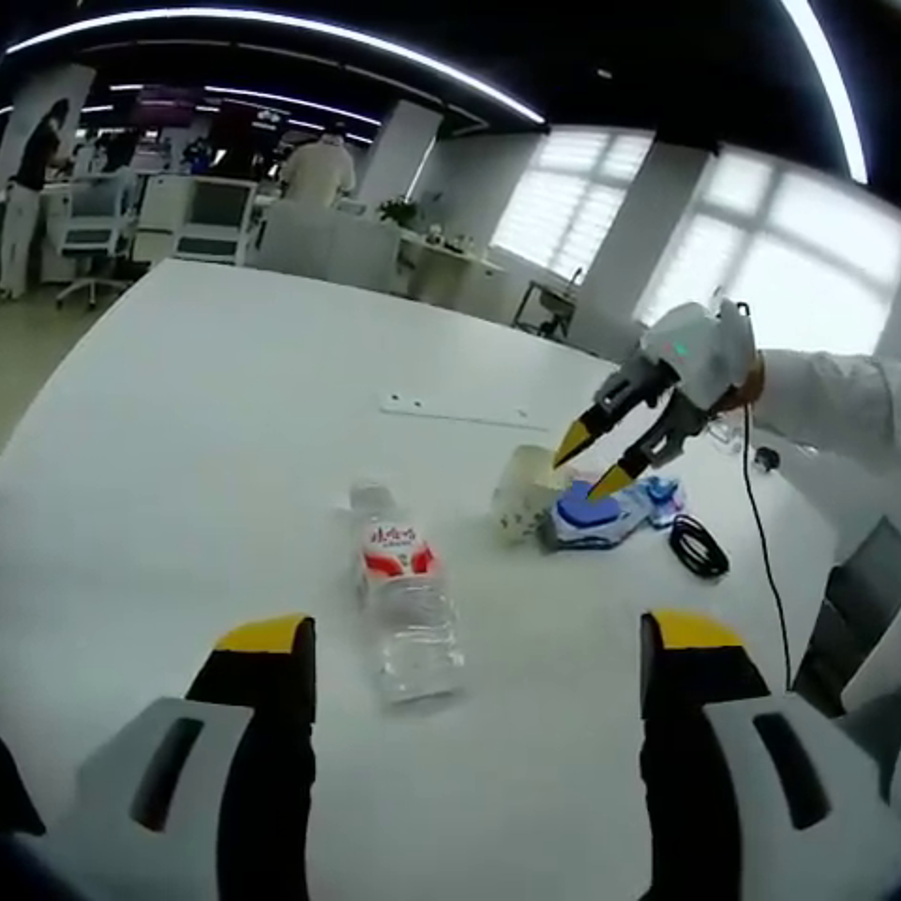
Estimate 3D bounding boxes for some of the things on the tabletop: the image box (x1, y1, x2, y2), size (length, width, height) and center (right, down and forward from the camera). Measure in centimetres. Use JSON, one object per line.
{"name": "clear plastic bottle", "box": [351, 482, 464, 702], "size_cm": [16.4, 5.1, 5.7], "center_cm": [-4.4, 9.1, 26.3]}

